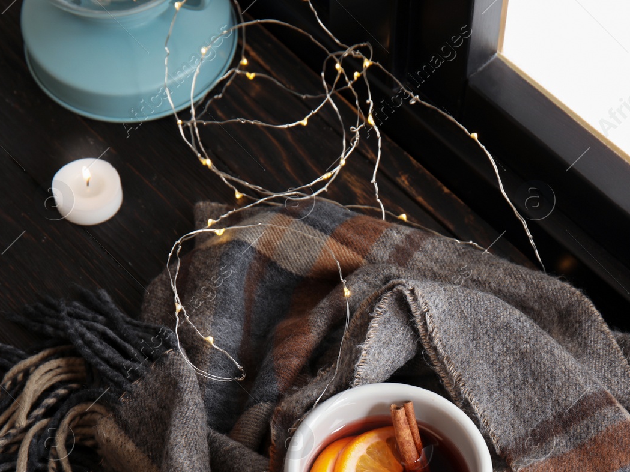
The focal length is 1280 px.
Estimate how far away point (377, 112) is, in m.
0.796
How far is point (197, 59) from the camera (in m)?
0.781
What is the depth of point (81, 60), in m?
0.765
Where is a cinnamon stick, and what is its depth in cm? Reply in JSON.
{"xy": [414, 464], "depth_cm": 59.6}
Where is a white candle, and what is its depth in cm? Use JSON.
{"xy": [86, 191], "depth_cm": 75.4}
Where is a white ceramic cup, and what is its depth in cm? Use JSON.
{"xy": [454, 436], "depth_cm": 59.8}
